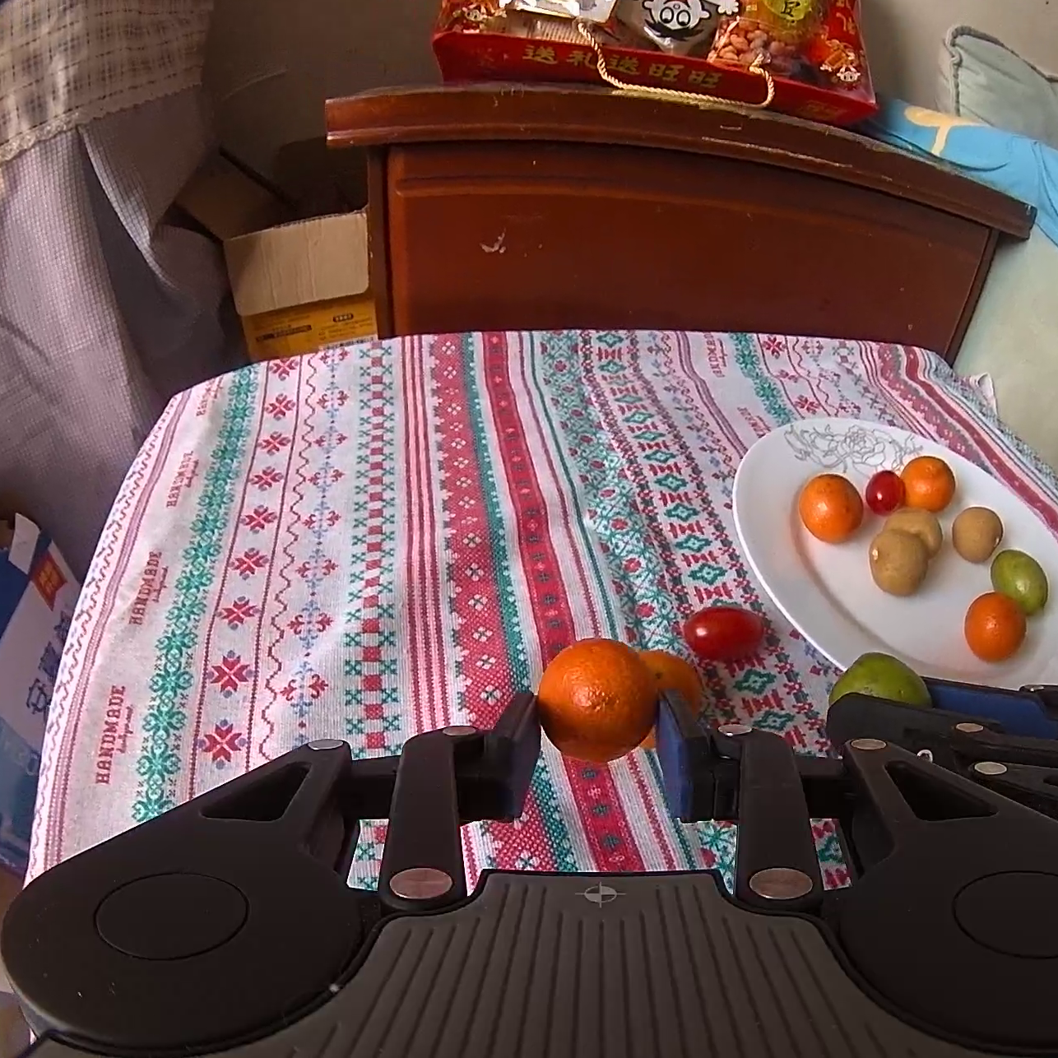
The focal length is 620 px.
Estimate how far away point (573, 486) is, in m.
0.281
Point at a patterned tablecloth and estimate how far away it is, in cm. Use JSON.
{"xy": [405, 515], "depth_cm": 26.3}
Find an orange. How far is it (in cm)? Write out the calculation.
Pixel: (596, 698)
Endpoints: (571, 646), (625, 754)
Size in the image = sqrt((625 - 571)**2 + (754 - 646)**2) = 121 px
Physical size ~ 3.0 cm
Distance = focal length * physical size / size in the image = 620 * 3.0 / 121 = 15.4 cm
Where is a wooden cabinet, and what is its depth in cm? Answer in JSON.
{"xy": [684, 234], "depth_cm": 34.1}
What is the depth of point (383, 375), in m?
0.319
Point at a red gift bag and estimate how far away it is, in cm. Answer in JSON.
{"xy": [650, 62], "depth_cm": 40.1}
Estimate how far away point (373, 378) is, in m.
0.316
